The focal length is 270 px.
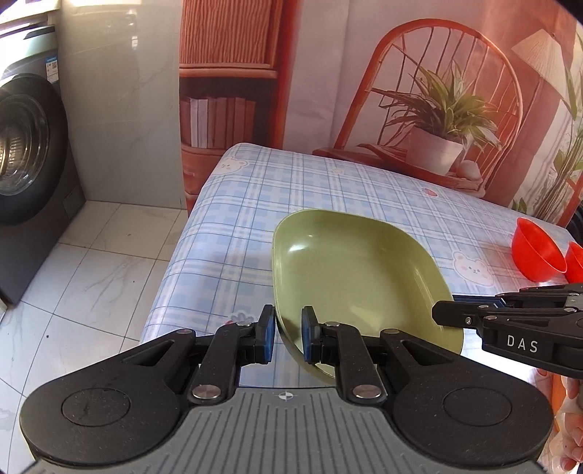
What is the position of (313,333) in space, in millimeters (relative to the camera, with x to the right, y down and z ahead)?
(11, 35, 106)

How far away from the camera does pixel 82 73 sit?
638 mm

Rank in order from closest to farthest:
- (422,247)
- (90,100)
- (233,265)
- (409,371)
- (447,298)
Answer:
(409,371)
(447,298)
(422,247)
(233,265)
(90,100)

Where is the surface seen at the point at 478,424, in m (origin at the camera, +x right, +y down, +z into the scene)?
(0.041, 0.038, 0.038)

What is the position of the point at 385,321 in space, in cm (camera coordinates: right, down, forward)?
(7.2, 5.4, 18.4)

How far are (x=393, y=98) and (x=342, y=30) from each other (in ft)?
0.53

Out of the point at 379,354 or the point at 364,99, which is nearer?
the point at 379,354

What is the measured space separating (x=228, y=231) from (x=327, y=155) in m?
0.34

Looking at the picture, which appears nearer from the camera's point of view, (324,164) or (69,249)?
(324,164)

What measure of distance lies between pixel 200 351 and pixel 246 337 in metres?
0.02

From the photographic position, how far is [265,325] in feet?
0.38

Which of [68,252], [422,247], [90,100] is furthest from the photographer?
[68,252]

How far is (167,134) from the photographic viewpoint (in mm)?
852

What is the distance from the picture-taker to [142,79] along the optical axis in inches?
27.51

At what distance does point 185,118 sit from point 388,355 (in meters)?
0.54

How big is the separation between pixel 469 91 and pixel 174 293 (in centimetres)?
61.1

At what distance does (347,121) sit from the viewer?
1.570 feet

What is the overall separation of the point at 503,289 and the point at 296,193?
302 millimetres

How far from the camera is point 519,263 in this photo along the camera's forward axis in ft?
0.96

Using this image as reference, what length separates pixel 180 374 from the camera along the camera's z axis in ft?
0.24

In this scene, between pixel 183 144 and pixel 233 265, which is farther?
pixel 183 144

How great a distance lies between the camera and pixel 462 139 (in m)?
0.47

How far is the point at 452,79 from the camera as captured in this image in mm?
383
